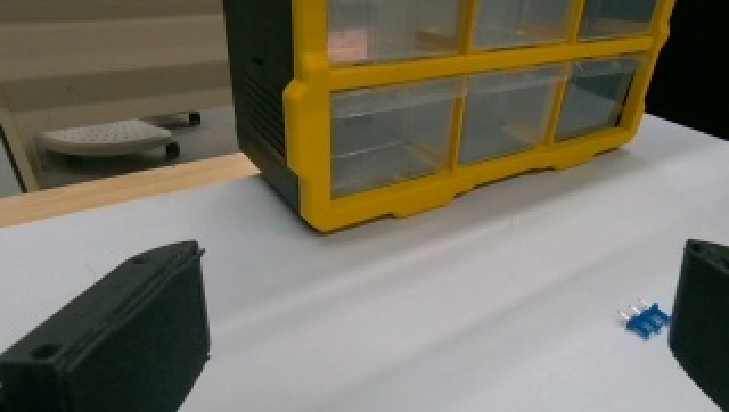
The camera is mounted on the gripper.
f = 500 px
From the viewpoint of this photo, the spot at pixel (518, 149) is 45.8 cm away.
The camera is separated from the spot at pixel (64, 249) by 34.9 cm.
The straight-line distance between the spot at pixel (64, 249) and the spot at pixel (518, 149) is 37.7 cm.
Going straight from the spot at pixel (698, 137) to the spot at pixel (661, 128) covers 4.2 cm.
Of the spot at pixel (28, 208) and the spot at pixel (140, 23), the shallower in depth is the spot at pixel (28, 208).
